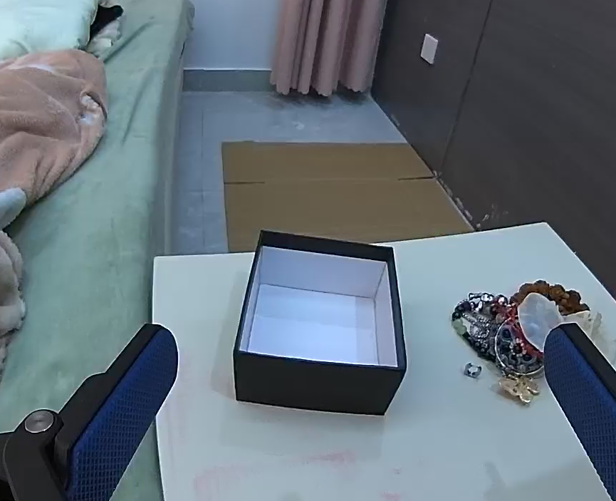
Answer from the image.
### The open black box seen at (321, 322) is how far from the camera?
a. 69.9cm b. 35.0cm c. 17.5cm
b

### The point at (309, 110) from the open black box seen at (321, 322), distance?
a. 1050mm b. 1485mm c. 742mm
b

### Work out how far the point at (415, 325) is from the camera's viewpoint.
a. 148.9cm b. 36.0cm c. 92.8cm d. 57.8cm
b

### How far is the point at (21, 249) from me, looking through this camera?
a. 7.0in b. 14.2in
b

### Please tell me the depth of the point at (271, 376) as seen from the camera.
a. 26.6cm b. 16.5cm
a

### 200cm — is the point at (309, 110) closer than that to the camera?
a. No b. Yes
b

